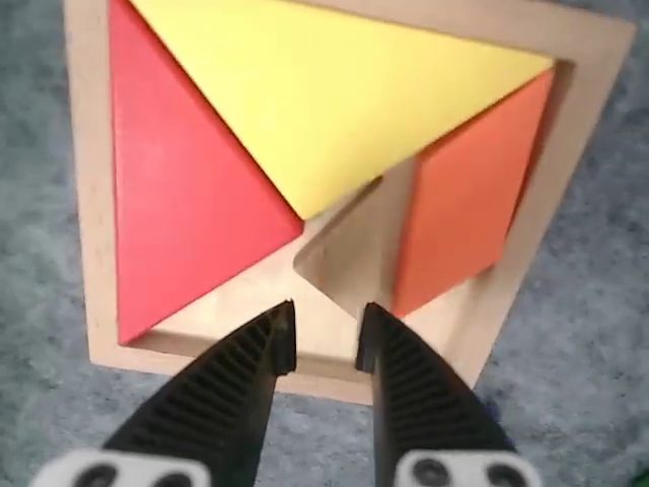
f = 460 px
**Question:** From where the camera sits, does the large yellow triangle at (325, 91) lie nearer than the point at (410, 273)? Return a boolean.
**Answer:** true

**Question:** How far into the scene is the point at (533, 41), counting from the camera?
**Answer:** The camera is 10.1 cm from the point at (533, 41).

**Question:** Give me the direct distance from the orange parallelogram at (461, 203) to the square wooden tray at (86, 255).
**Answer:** Somewhere around 10.5 cm.

